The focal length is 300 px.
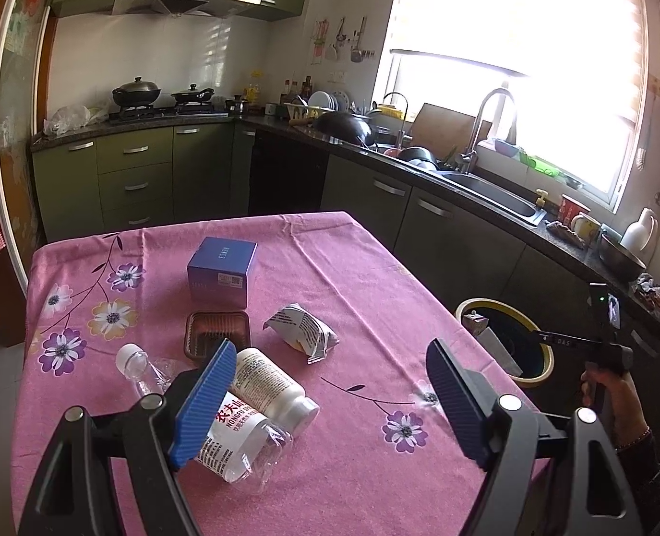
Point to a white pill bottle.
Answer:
[270, 387]

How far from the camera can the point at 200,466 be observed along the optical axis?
18.8 cm

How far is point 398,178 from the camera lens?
93.5 cm

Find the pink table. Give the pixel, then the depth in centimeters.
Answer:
(357, 481), 20.4 centimeters

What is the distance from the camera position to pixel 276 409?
0.216 meters

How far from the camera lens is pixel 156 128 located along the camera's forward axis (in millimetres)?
1305

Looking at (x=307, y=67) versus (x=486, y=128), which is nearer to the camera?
(x=486, y=128)

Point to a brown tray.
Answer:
(218, 332)

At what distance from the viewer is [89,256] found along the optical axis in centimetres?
35.9

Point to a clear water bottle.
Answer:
(237, 438)

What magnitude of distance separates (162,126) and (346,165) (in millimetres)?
1108

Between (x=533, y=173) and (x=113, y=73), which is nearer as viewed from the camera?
(x=533, y=173)

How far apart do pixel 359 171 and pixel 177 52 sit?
5.578 feet

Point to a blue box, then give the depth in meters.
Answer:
(222,270), 0.332 meters

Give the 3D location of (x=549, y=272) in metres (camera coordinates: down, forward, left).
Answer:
(0.012, 0.638, -0.592)

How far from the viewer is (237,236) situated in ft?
1.608

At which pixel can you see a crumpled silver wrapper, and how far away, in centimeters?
(302,327), 31.8 centimeters

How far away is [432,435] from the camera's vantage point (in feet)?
0.825

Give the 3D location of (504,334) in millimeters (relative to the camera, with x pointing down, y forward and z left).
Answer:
(148, 563, -388)

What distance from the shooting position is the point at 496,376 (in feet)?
1.081

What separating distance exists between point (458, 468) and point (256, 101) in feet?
8.038

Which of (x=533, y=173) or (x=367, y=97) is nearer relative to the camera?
(x=533, y=173)

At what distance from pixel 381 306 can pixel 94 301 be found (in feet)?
1.343
